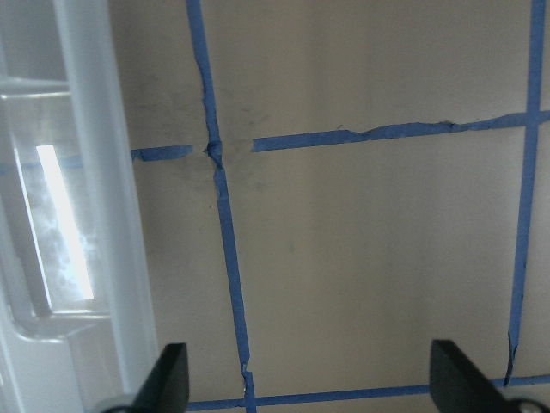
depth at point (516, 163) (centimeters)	30.3
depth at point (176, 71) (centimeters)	28.4
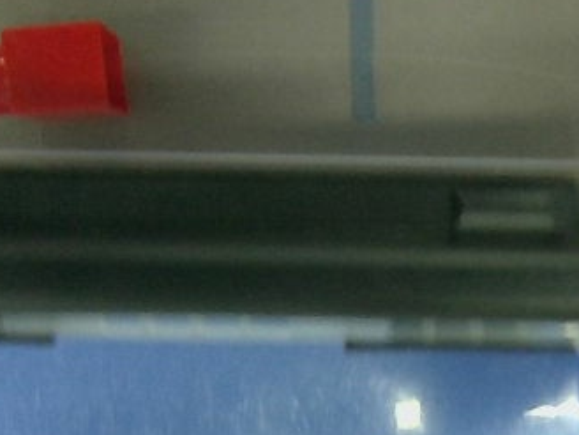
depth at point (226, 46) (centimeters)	29.2
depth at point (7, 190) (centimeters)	21.5
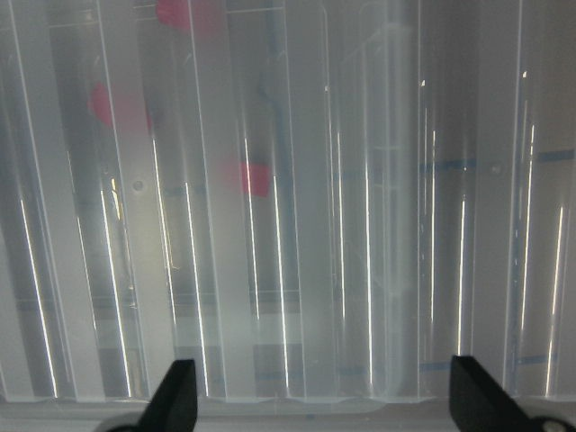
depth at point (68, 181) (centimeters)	30.6
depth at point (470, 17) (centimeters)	27.0
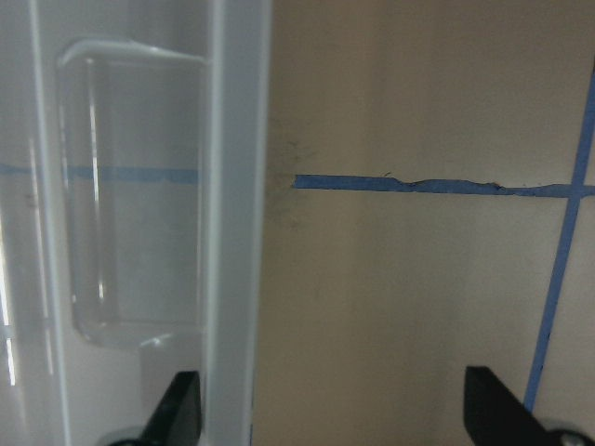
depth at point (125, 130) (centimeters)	28.6
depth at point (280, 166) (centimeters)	29.8
